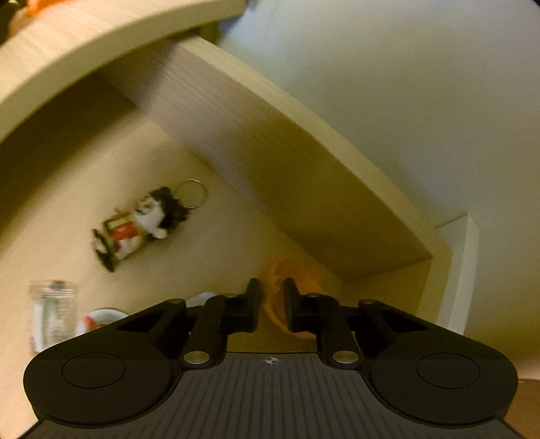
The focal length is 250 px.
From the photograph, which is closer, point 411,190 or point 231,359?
point 231,359

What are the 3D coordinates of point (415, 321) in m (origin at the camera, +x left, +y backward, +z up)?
(-0.048, -0.072, -0.032)

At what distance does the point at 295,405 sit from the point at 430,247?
0.407ft

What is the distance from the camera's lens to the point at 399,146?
0.146 m

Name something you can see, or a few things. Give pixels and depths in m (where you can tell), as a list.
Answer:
- small doll keychain (134,226): 0.141 m
- clear packet (52,314)
- blurred orange toy (303,274): 0.180 m
- open wooden drawer (256,145): 0.150 m

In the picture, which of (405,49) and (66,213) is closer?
(405,49)

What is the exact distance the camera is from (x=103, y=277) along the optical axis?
5.68 inches

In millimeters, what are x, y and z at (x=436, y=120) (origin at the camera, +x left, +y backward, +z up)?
(-95, -117, 61)

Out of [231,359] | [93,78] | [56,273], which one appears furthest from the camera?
[93,78]

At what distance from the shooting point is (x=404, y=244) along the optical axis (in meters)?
0.135

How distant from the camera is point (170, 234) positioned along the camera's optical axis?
0.171 meters

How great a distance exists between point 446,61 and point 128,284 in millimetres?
233

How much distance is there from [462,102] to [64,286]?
0.272m

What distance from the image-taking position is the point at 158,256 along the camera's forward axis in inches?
6.42

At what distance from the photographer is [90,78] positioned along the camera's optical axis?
0.610ft

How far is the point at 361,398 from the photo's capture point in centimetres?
4.4

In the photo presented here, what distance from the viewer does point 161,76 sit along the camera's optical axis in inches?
5.89

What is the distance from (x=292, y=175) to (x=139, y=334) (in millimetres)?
118
